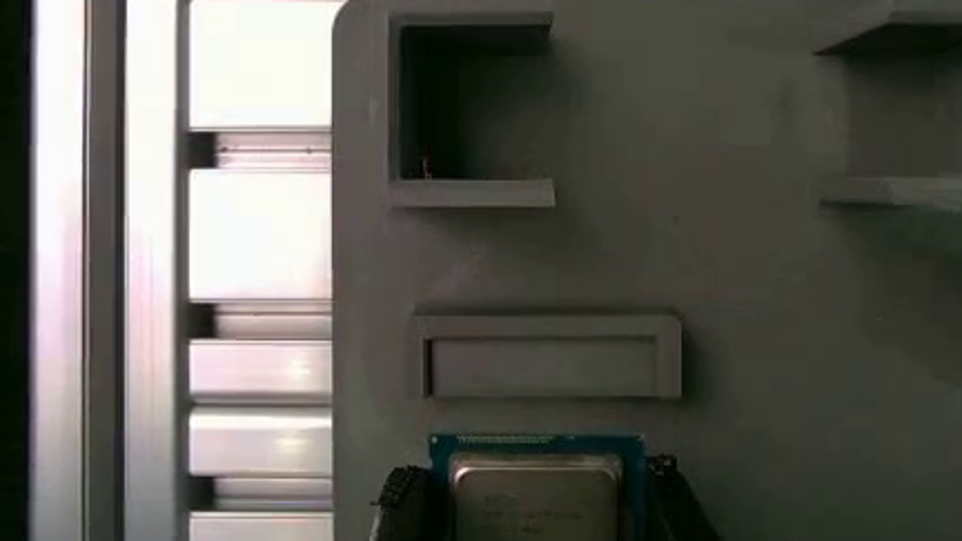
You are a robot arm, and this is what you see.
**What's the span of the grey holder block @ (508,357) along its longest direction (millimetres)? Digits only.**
56

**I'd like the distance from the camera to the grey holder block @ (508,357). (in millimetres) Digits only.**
188

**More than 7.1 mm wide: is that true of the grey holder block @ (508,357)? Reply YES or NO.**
YES

